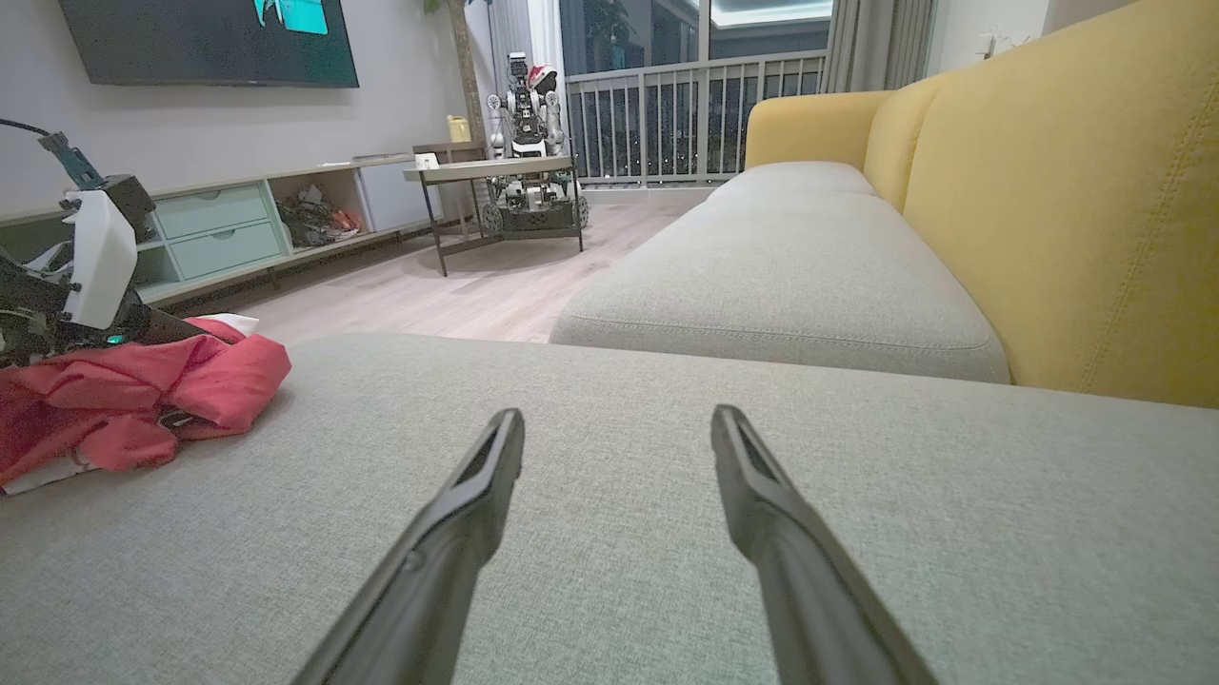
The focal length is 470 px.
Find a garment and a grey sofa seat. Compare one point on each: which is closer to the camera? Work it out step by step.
Garment: at (90, 398), depth ~ 26.8 cm
Grey sofa seat: at (1017, 502), depth ~ 21.5 cm
Compare the depths: 21.5 < 26.8
Closer to the camera: grey sofa seat
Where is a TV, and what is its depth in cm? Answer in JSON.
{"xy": [149, 41], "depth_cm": 155.8}
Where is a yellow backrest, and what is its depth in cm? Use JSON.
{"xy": [1064, 191], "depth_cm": 44.9}
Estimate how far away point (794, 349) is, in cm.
51.5
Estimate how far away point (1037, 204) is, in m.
0.50
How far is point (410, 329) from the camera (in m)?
1.52
